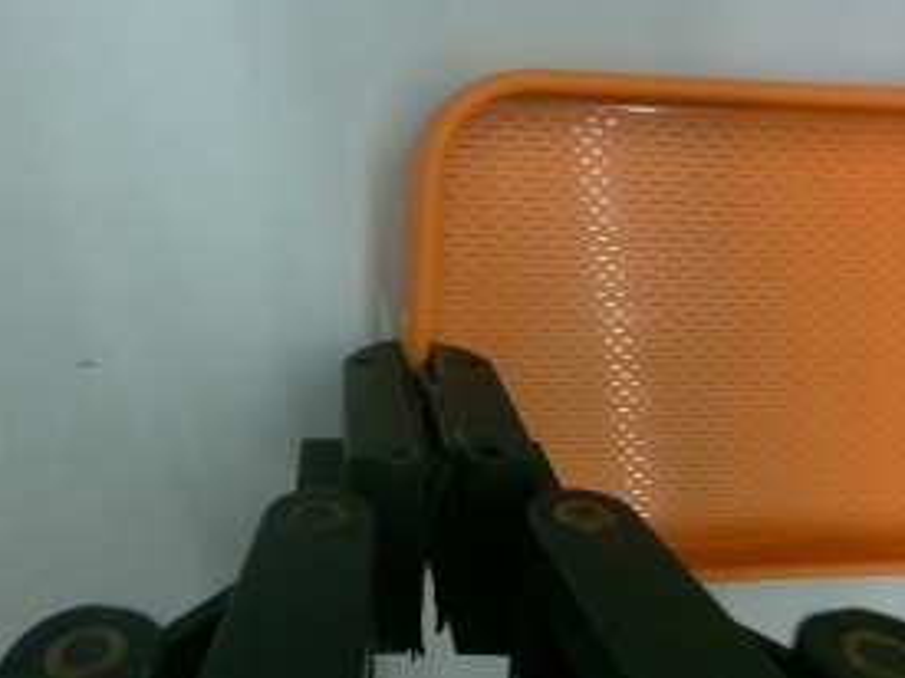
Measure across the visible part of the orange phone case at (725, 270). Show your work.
Physical span ≈ 7.8 cm
Edge pixels: (725, 83), (725, 574)
Span in pixels = 574 − 83 = 491 px
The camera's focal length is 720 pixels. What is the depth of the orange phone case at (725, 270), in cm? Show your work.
Depth = focal length × physical span / span in pixels = 720 × 7.8 / 491 = 11.4 cm
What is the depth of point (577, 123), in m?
0.103
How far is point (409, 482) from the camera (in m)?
0.070
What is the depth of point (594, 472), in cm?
11.0
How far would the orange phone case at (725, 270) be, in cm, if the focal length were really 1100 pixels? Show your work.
Depth = focal length × physical span / span in pixels = 1100 × 7.8 / 491 = 17.5 cm
